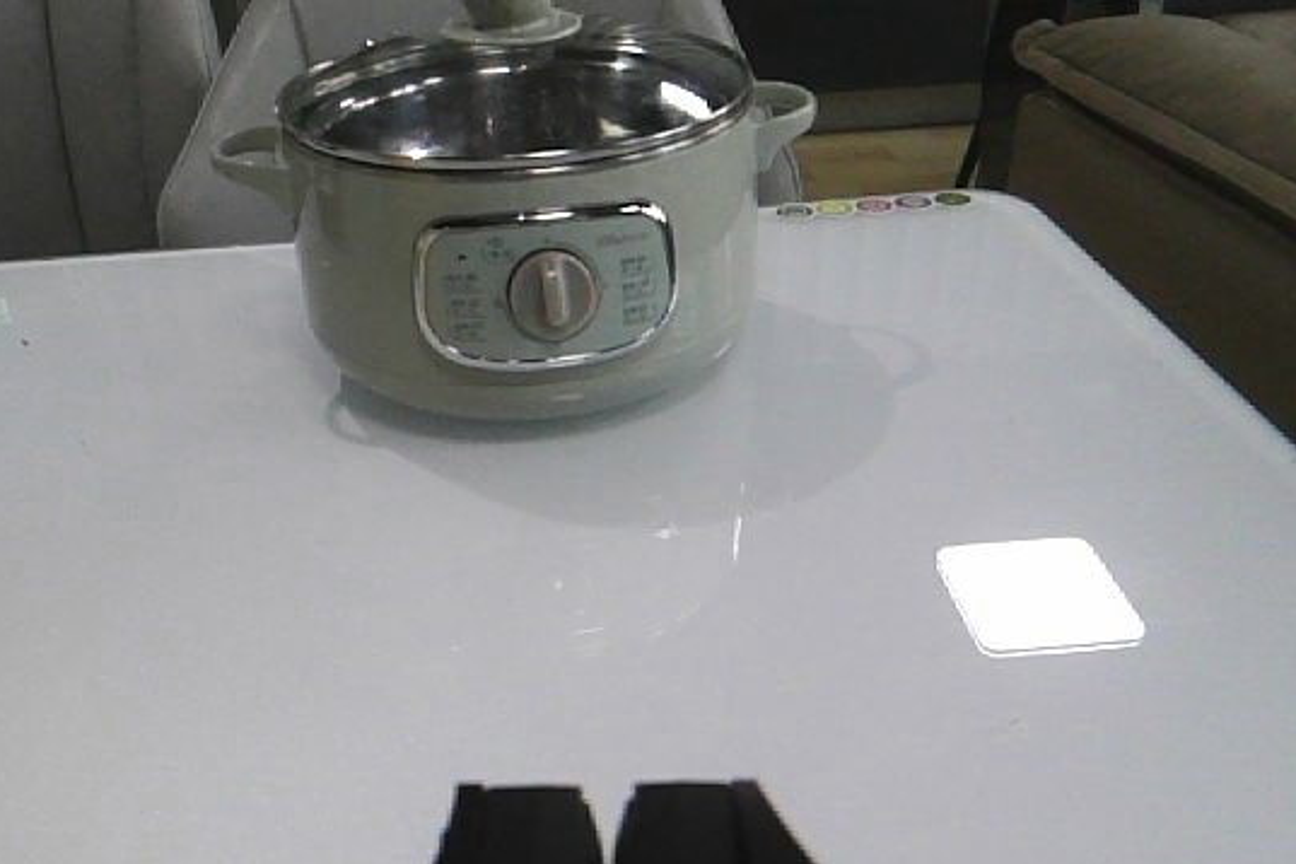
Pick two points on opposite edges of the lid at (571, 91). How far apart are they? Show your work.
Physical size: about 23.6 cm
Edges: (284, 124), (750, 72)
Size in the image = sqrt((750 - 284)^2 + (124 - 72)^2) = 469 px
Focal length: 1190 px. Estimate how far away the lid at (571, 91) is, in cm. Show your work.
Depth = focal length * physical size / size in the image = 1190 * 23.6 / 469 = 59.9 cm
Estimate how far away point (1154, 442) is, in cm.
58.2
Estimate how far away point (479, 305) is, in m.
0.541
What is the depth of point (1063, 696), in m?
0.439
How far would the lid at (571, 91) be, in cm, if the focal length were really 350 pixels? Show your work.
Depth = focal length * physical size / size in the image = 350 * 23.6 / 469 = 17.6 cm
